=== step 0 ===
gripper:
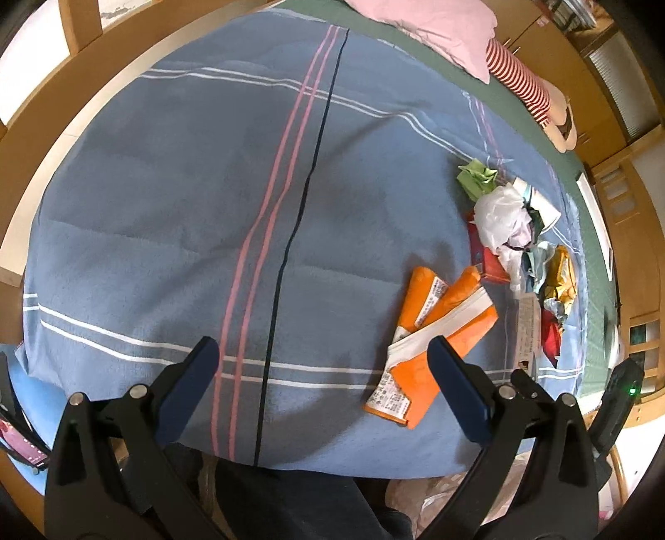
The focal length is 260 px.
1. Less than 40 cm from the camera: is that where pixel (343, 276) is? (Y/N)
Y
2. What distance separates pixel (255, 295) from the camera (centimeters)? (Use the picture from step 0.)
about 18.6 cm
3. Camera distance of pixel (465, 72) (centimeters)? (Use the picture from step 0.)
about 46.9 cm
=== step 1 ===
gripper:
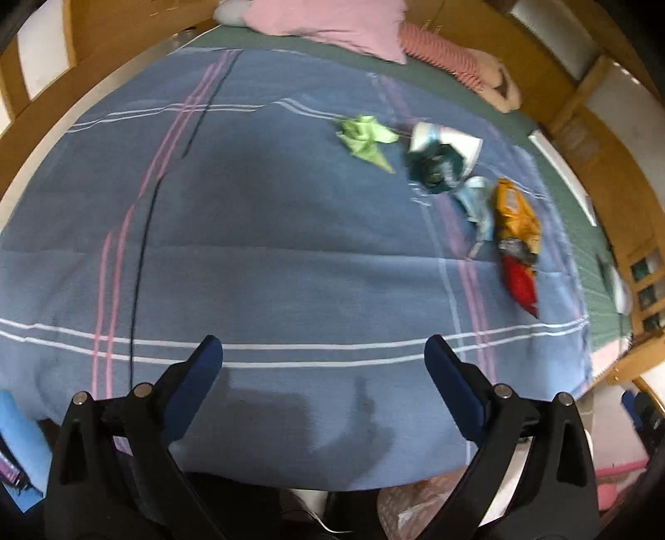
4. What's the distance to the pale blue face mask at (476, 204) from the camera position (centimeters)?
about 27.6 cm
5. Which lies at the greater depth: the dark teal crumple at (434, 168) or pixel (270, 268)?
the dark teal crumple at (434, 168)
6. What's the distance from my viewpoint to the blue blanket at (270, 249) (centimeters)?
about 20.9 cm
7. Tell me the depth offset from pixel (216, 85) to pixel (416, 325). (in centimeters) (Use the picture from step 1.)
about -8.7 cm
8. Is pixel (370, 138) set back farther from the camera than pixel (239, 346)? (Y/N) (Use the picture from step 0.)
Y
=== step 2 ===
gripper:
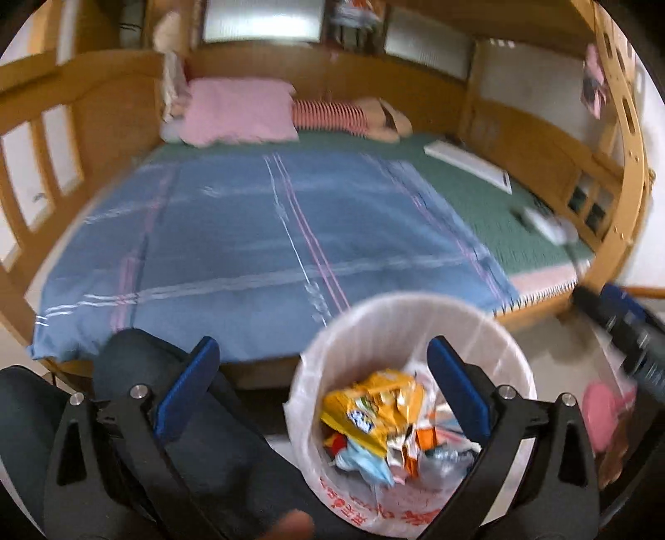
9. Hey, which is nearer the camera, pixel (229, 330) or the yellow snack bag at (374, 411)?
the yellow snack bag at (374, 411)
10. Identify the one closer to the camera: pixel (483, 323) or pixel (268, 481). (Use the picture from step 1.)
pixel (268, 481)
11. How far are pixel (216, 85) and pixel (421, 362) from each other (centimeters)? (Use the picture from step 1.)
about 45.5 cm
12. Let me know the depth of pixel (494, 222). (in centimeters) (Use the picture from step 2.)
about 67.1 cm
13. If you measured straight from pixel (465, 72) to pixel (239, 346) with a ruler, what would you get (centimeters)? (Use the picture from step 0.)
about 81.4 cm
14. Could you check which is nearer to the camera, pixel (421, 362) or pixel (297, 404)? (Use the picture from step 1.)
pixel (297, 404)
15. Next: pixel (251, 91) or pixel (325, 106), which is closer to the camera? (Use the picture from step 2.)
pixel (251, 91)
